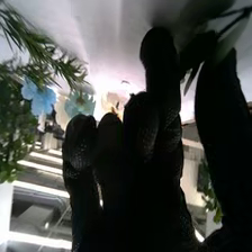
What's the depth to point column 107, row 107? Around 20.0 cm.
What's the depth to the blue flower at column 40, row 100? Around 20.2 cm.
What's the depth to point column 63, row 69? Around 12.6 cm.
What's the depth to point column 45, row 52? Around 11.4 cm.
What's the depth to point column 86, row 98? Around 19.9 cm.
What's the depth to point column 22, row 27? Around 10.4 cm.
